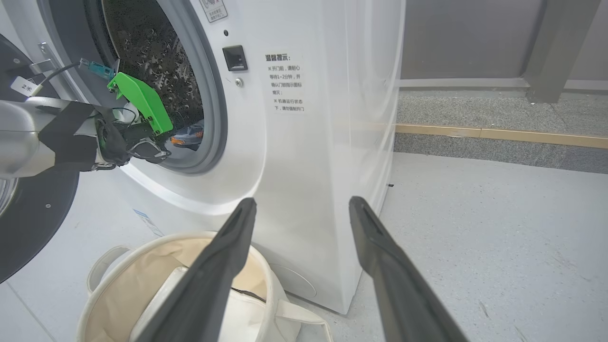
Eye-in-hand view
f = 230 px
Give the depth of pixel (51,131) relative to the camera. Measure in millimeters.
Depth: 221 mm.
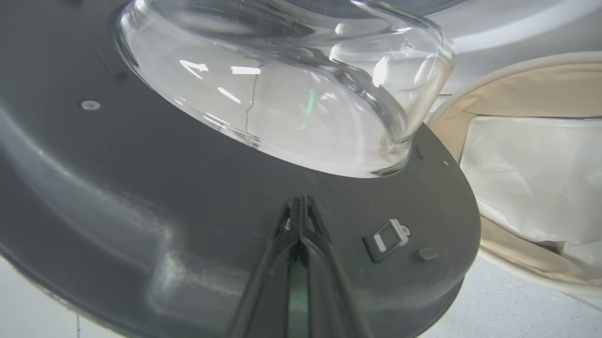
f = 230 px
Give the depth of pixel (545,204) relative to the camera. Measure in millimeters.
Depth: 349 mm.
